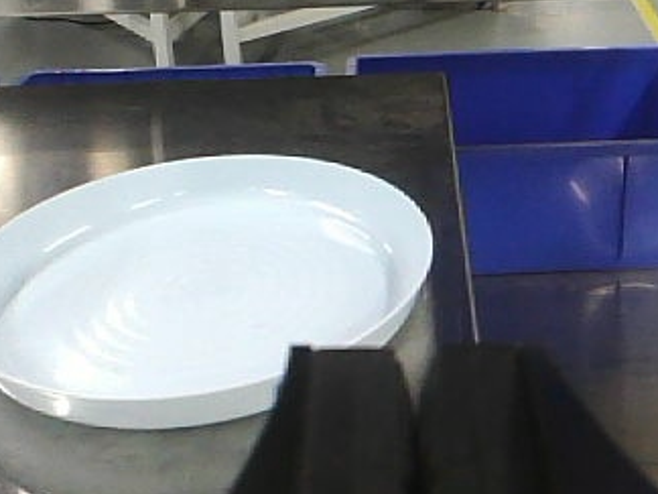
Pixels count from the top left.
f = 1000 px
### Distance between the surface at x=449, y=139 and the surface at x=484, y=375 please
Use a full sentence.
As the crow flies, the surface at x=449, y=139 to the surface at x=484, y=375 is 0.427 m.

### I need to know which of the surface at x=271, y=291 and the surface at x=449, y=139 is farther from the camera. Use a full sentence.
Of the surface at x=271, y=291 and the surface at x=449, y=139, the camera is farther from the surface at x=449, y=139.

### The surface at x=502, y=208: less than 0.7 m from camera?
no

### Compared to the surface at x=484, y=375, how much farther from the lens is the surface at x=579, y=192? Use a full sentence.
In this image, the surface at x=579, y=192 is behind the surface at x=484, y=375 by roughly 0.980 m.

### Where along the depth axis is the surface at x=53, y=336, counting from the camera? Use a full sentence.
The surface at x=53, y=336 appears at a camera distance of 0.392 m.

